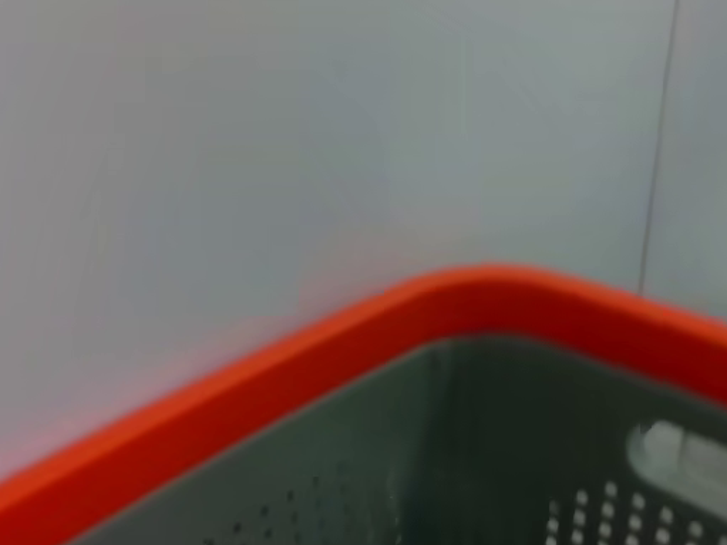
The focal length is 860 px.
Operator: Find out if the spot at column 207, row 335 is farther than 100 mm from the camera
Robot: yep
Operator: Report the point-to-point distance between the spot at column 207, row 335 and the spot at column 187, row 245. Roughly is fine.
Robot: approximately 30 mm
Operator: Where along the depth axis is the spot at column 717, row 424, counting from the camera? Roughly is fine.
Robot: approximately 257 mm
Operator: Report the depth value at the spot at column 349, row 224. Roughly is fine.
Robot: approximately 278 mm
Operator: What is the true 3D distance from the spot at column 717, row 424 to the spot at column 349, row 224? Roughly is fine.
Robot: approximately 127 mm
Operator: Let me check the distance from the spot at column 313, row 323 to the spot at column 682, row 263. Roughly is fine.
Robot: approximately 268 mm
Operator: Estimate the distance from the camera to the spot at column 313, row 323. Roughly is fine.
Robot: approximately 270 mm
